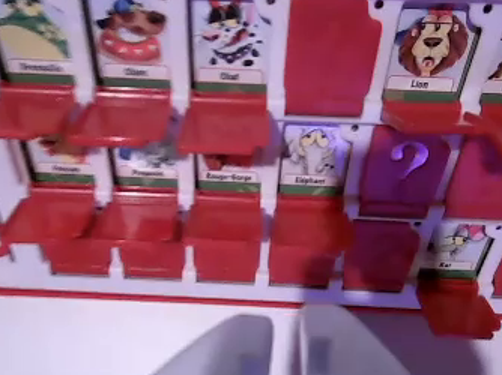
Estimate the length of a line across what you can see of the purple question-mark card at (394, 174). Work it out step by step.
Real size ≈ 3.0 cm
Edges: (360, 169), (442, 183)
Size in the image = sqrt((442 - 360)^2 + (183 - 169)^2) = 83 px
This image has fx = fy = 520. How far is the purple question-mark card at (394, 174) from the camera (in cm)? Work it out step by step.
Distance from the camera = focal length * real size / size in the image = 520 * 3.0 / 83 = 18.8 cm
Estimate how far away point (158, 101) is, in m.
0.17
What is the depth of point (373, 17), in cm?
15.3
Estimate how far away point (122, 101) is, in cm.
17.1
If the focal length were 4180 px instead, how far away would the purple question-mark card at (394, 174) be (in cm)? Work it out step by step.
Distance from the camera = focal length * real size / size in the image = 4180 * 3.0 / 83 = 151.1 cm
